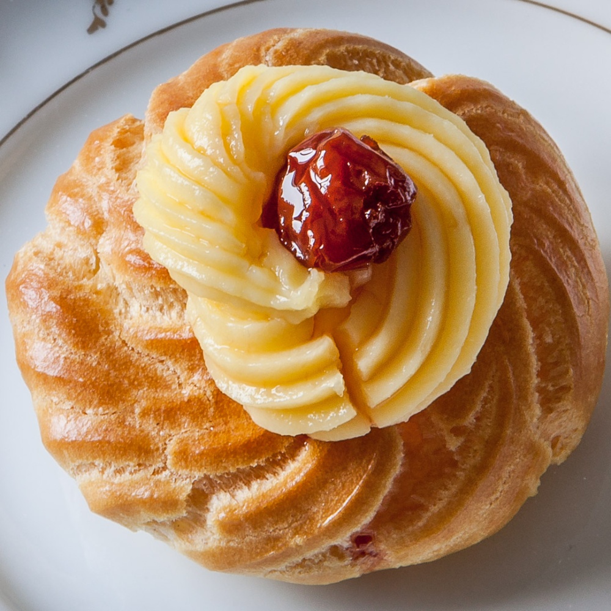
### What distance is the piped cream swirl at 299,307 from the camera at?
[A] 15.2 cm
[B] 5.3 cm
[C] 8.9 cm
A

### I need the actual distance from the glazed red cherry at 340,201 to the piped cream swirl at 299,307, not the on-screen one.
[A] 2.6 cm
[B] 1.5 cm
[C] 4.6 cm
[D] 8.1 cm
B

### Relative to the camera, is the spot at 485,104 nearer than the spot at 357,353?
[A] No
[B] Yes
A

### Estimate depth: the glazed red cherry at 340,201.
[A] 1.9 cm
[B] 7.6 cm
[C] 3.8 cm
[D] 15.0 cm
D

